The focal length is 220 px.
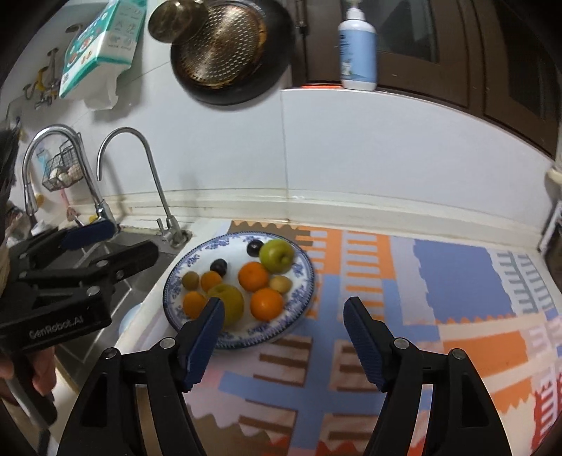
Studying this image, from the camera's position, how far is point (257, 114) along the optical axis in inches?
12.69

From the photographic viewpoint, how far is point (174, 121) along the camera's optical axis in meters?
0.349

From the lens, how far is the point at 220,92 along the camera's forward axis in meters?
0.277

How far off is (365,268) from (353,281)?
1.34 inches

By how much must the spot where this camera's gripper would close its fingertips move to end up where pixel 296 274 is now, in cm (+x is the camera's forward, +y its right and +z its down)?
(17.2, 1.6, 0.9)

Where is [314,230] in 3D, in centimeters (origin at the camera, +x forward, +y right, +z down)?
(38.5, 5.5, -1.9)

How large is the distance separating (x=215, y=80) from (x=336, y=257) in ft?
1.135

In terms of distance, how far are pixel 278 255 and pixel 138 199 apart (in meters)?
0.472

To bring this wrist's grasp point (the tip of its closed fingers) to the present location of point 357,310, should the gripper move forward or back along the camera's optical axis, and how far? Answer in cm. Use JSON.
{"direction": "back", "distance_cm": 3.2}

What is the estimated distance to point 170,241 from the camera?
410 mm

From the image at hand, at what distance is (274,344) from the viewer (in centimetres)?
22.6

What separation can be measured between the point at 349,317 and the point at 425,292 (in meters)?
0.236

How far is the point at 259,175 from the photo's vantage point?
0.398m

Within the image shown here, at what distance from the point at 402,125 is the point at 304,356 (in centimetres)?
36.4

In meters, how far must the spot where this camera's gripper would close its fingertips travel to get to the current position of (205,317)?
0.053

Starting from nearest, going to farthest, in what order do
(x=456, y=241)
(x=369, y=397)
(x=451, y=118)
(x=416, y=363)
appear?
1. (x=416, y=363)
2. (x=369, y=397)
3. (x=451, y=118)
4. (x=456, y=241)

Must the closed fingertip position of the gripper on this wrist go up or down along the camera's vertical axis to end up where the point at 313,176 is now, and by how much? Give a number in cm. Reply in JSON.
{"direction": "up", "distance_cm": 15.4}

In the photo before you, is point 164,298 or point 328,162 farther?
point 328,162

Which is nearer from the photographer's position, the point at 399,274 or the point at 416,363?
the point at 416,363

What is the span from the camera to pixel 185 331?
0.081m

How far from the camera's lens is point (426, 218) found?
349 mm

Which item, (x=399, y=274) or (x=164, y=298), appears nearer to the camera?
(x=164, y=298)

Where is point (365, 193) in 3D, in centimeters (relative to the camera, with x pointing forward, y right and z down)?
(37.1, 14.9, -8.8)

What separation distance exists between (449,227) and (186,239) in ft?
1.784

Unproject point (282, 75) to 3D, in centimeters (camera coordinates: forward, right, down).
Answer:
(27.4, -0.3, -26.7)

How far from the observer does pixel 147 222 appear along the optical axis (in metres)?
0.481

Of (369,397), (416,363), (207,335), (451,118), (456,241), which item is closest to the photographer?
(416,363)
